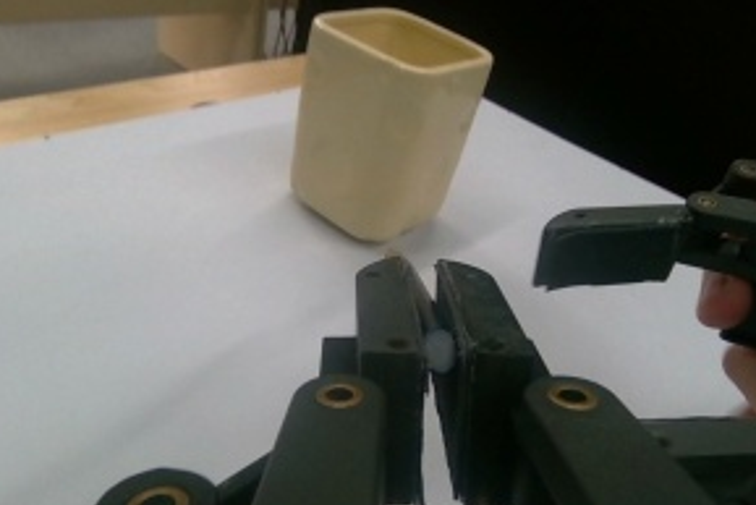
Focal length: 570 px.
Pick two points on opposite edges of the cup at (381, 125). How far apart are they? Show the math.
Real size ≈ 9.9 cm
Endpoints: (300, 98), (462, 152)
Size in the image = √((462 − 300)² + (152 − 98)²) = 171 px
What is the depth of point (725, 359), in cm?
18.8
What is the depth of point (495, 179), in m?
0.452
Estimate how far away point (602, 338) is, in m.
0.331
